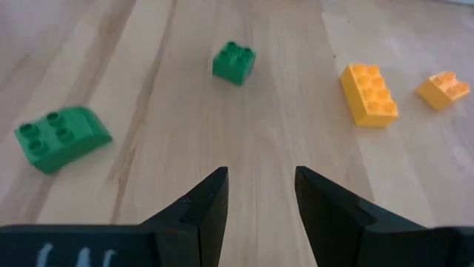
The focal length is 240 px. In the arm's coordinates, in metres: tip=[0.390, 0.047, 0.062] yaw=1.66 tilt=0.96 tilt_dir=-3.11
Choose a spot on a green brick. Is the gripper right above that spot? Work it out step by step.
Green brick: pixel (58, 137)
Where the gripper would land: (247, 214)
Gap right in the image: about -0.119 m
Gap up in the image: about 0.036 m
Image right, in the arm's axes = (cos(yaw), sin(yaw)) = (cos(1.66), sin(1.66)) = (-0.089, 0.996)
Image up, in the arm's axes = (-sin(yaw), cos(yaw)) = (-0.996, -0.089)
Move = gap right * image right + gap up * image up = -0.119 * (-0.089, 0.996) + 0.036 * (-0.996, -0.089) = (-0.025, -0.122) m
New position = tip + move = (0.390, 0.047) + (-0.025, -0.122) = (0.365, -0.075) m
Length of the move = sqrt((-0.025)^2 + (-0.122)^2) = 0.125 m
Lined up (within 0.02 m)? 0.125 >= 0.02, so no
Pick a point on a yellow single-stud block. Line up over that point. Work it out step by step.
Yellow single-stud block: pixel (441, 90)
Where the gripper would land: (247, 214)
Gap right in the image: about 0.186 m
Gap up in the image: about 0.117 m
Image right, in the arm's axes = (cos(yaw), sin(yaw)) = (cos(1.66), sin(1.66)) = (-0.089, 0.996)
Image up, in the arm's axes = (-sin(yaw), cos(yaw)) = (-0.996, -0.089)
Move = gap right * image right + gap up * image up = 0.186 * (-0.089, 0.996) + 0.117 * (-0.996, -0.089) = (-0.133, 0.175) m
New position = tip + move = (0.390, 0.047) + (-0.133, 0.175) = (0.257, 0.222) m
Length of the move = sqrt((-0.133)^2 + 0.175^2) = 0.220 m
Lined up before moving (within 0.02 m)? 0.220 >= 0.02, so no
